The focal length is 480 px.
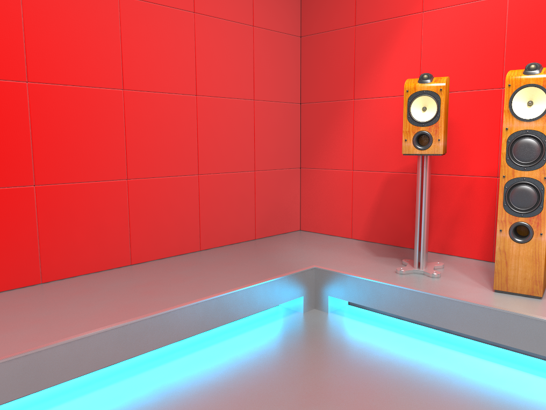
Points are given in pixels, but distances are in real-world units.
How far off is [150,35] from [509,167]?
6.67ft

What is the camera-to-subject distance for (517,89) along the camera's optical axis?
210 centimetres

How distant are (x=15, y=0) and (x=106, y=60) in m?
0.49

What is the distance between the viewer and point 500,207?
220 centimetres

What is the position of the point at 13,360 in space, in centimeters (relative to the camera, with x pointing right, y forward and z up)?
(-87, 160, -52)

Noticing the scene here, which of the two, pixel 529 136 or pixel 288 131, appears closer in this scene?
pixel 529 136

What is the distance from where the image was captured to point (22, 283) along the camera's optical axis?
236 centimetres

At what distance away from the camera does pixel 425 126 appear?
105 inches

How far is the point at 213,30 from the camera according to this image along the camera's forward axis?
305 cm

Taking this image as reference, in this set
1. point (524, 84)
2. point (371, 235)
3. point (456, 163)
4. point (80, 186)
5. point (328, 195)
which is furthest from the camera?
point (328, 195)

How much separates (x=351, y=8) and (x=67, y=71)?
1940mm

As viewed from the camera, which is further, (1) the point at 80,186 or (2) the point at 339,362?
(1) the point at 80,186

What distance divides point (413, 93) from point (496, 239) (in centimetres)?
83

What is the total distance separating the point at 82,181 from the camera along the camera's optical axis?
2532 mm

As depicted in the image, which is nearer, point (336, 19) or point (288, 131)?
point (336, 19)

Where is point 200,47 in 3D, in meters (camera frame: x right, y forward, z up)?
(-0.46, 2.99, 0.99)

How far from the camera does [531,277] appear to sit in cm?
216

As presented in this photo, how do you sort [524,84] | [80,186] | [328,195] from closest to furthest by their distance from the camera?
[524,84] → [80,186] → [328,195]

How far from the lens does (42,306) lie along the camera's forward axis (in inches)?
82.5

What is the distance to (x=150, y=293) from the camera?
7.43 ft

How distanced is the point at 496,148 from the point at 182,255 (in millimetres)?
1975

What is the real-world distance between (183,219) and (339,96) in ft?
4.71

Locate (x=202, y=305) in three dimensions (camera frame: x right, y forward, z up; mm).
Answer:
(-319, 2165, -458)
